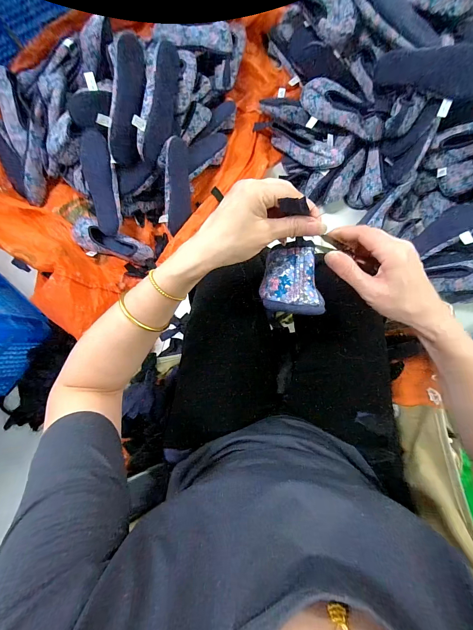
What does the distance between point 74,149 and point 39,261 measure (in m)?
0.330

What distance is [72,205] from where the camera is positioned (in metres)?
0.884

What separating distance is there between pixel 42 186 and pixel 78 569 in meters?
1.040

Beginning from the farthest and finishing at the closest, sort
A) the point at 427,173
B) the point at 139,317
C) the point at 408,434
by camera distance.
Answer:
the point at 427,173 → the point at 408,434 → the point at 139,317

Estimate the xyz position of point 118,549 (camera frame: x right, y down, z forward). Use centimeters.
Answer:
(-8.1, 16.2, 19.0)

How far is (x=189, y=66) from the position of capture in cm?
80.3

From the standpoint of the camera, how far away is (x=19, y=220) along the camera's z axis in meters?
0.842

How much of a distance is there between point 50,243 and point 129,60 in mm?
510

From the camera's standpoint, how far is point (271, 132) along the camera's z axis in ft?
2.896

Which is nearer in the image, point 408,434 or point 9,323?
point 408,434

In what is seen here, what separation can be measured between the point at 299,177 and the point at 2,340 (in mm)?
974

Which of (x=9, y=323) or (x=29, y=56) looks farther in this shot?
(x=29, y=56)

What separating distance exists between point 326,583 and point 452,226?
872 millimetres

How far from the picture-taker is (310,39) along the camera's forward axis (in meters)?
0.795

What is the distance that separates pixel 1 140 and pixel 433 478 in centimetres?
140.2

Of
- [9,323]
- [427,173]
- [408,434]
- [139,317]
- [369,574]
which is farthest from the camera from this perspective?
[427,173]

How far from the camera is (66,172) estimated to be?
803 millimetres

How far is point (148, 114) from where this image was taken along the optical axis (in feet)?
2.215

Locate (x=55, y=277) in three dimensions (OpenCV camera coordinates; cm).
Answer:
(-44.3, -9.1, 67.2)

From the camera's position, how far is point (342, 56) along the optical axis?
75.2cm

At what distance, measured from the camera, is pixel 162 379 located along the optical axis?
0.489m

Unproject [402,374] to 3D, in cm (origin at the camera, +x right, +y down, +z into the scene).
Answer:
(27.7, 10.0, 46.0)

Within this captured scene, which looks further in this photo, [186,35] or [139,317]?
[186,35]
